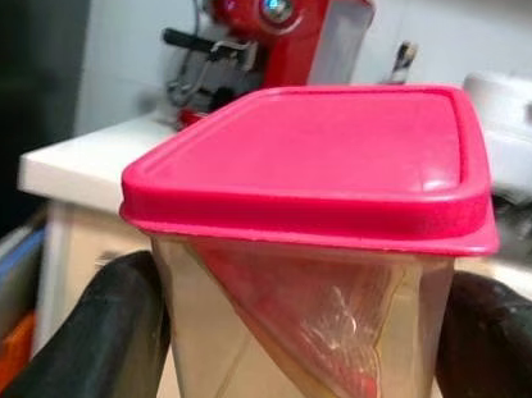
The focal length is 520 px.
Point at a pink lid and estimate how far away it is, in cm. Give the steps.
Pixel: (377, 168)
Opposite edges: (124, 170), (487, 170)
Span in pixels = 487 − 124 = 363 px
Actual span ≈ 5.9 cm
Distance from the camera = focal length × actual span ÷ span in pixels = 520 × 5.9 ÷ 363 = 8.5 cm
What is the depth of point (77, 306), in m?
0.08
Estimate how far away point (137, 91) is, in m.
0.98
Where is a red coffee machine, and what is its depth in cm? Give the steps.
Pixel: (286, 30)
Opposite edges: (186, 50), (371, 1)
Span in pixels = √((371 − 186)² + (50 − 1)²) = 191 px
Actual span ≈ 29.7 cm
Distance from the camera = focal length × actual span ÷ span in pixels = 520 × 29.7 ÷ 191 = 80.9 cm
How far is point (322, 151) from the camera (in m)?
0.10
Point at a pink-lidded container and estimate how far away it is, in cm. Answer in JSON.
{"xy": [312, 213], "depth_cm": 7.4}
